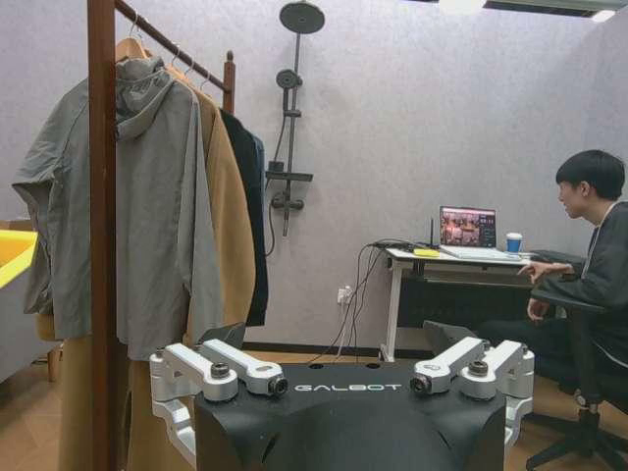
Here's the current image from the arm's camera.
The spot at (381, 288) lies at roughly 242 cm from the camera.
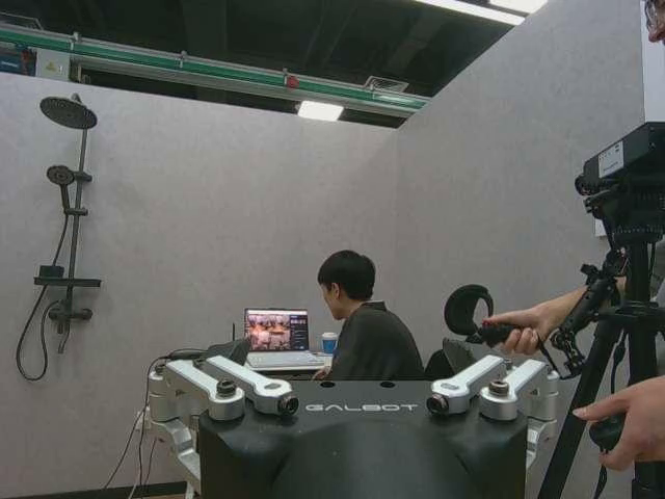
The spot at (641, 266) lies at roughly 58 cm from the camera.
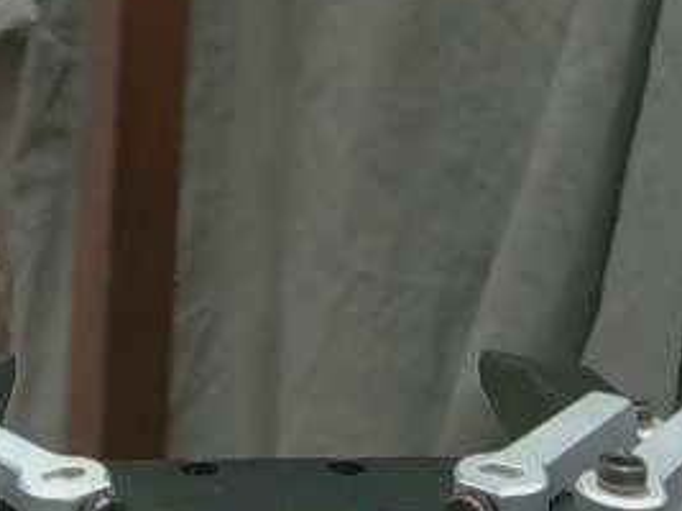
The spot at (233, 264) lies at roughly 43 cm from the camera.
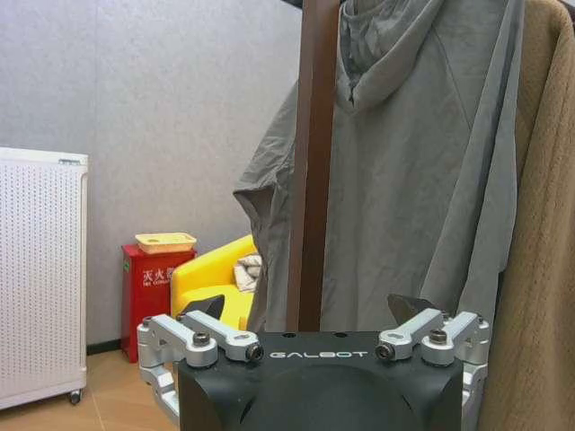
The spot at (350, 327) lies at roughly 46 cm from the camera.
